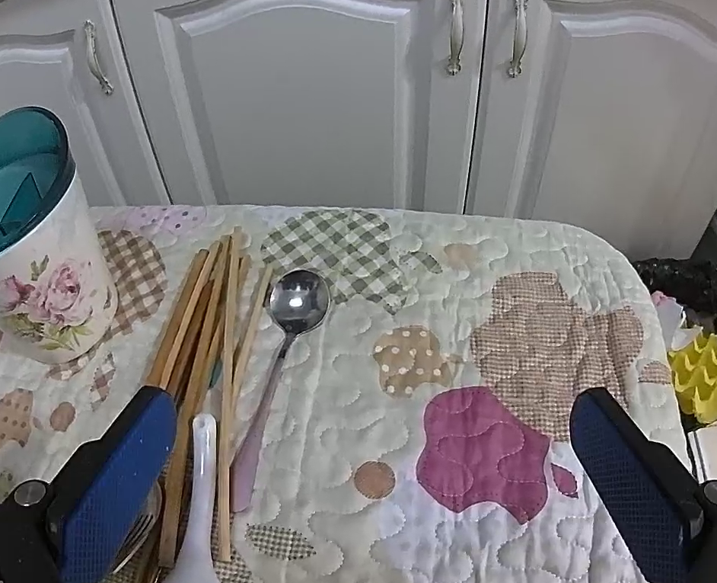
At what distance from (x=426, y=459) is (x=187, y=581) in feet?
0.471

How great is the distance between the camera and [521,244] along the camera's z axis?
33.9 centimetres

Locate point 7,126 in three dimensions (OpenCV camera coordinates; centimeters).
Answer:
(-24.9, -11.0, 24.7)

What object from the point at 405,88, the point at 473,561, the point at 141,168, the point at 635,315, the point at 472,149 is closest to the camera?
the point at 473,561

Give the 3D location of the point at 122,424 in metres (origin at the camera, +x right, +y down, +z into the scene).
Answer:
(-0.052, 0.030, 0.092)

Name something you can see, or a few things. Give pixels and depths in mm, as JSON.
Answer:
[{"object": "quilted table", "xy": [514, 557], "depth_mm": 200}]

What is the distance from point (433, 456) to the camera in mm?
242

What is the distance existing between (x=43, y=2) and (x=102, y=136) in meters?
0.224

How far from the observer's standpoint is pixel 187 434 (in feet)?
0.820

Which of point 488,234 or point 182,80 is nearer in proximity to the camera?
point 488,234

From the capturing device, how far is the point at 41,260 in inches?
8.84

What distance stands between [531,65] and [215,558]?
1.828 feet

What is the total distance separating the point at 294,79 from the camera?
51.6cm

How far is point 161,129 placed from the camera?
1.896 ft

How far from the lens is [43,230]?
0.718ft

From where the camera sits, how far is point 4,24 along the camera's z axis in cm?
42.8

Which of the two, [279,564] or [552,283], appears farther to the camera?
[552,283]

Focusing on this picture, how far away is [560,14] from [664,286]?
0.464 metres
